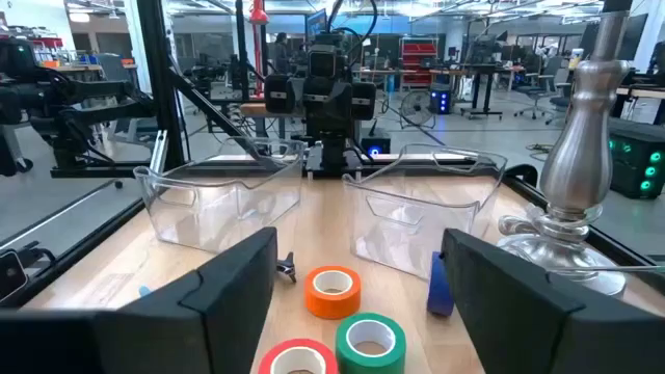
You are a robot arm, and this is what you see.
Which way — left or right — should the gripper slide to avoid the red tape roll at (x=298, y=353)?
A. right
B. left
A. right
Quick one: left or right to back the gripper off from the blue tape roll at (x=440, y=297)?
A. right
B. left
B. left
Which way must the orange tape roll at (x=334, y=281) move to reach the blue tape roll at (x=440, y=297), left or right?
A. left
B. right
B. right
Which direction on screen, down or up, brings the red tape roll at (x=298, y=353) to the orange tape roll at (x=334, y=281)?
A. down
B. up
B. up
